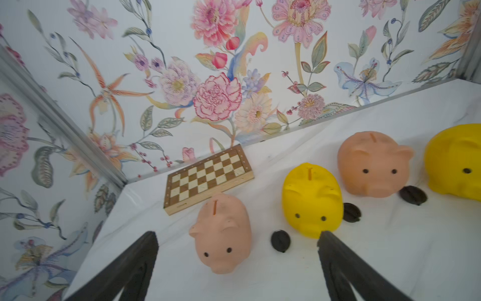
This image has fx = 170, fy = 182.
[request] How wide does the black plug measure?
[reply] The black plug measures 3.5 cm across.
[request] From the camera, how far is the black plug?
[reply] The photo places the black plug at a depth of 30.4 cm.
